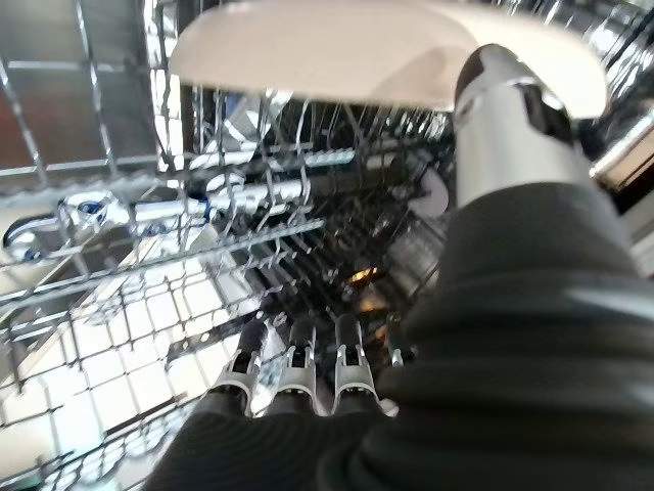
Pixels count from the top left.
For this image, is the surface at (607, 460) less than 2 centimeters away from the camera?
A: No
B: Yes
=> A
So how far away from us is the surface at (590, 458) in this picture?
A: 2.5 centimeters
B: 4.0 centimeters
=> B
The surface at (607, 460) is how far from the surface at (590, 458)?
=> 0.2 centimeters
